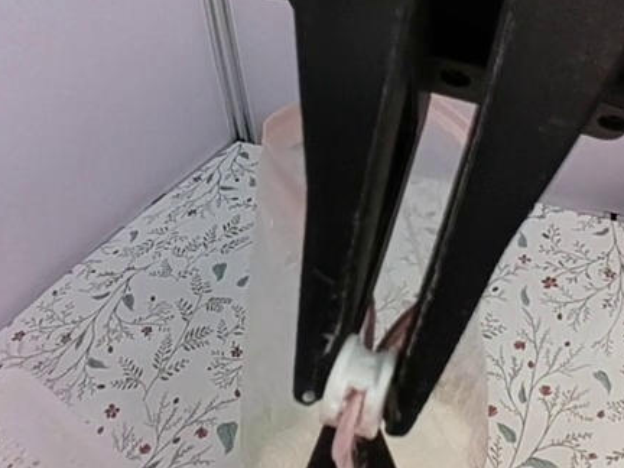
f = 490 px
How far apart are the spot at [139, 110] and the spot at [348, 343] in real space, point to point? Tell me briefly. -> Straight-line distance, the spot at [139, 110] to the spot at [348, 343]: 0.698 meters.
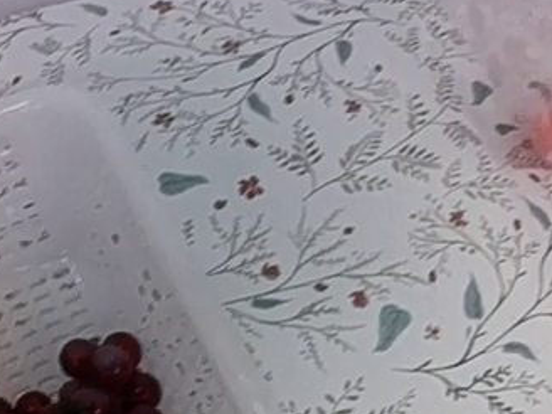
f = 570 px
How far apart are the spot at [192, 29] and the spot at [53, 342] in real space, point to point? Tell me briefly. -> Straight-line distance, the spot at [192, 29] to the spot at [53, 342]: 0.268 meters.
